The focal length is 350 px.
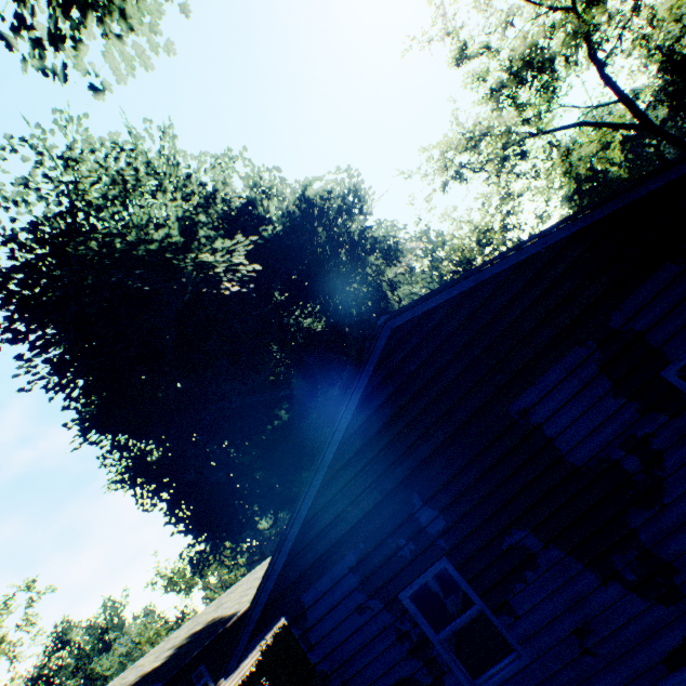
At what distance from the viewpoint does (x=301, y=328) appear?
987 inches

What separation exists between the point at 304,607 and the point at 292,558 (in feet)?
2.63

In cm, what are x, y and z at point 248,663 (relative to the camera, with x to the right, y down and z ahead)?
(-698, 2363, 2560)

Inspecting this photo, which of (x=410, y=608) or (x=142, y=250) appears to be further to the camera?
(x=142, y=250)

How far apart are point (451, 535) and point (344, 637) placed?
2.61 m

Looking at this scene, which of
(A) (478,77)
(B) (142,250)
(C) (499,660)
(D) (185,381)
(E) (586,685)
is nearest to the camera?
(E) (586,685)

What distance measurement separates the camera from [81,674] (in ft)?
254

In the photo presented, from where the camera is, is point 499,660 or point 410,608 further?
point 499,660

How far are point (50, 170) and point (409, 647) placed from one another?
2125 centimetres

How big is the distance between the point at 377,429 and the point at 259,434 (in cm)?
1489

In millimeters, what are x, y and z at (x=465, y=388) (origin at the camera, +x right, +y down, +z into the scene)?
(1952, 729, 5506)

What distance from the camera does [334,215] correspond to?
20.2m

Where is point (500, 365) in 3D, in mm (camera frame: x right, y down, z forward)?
(2433, 341, 5353)

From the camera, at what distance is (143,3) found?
5.90m

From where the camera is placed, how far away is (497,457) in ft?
17.2

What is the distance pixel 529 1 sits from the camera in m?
20.8

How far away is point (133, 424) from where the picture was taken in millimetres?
20142

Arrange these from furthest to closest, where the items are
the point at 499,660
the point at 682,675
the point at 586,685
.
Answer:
the point at 499,660 → the point at 586,685 → the point at 682,675

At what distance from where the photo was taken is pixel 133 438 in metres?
19.0

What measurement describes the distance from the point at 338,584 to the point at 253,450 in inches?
659

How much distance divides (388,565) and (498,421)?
9.67ft

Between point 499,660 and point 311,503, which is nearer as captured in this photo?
point 311,503

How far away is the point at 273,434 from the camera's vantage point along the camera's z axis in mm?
21520
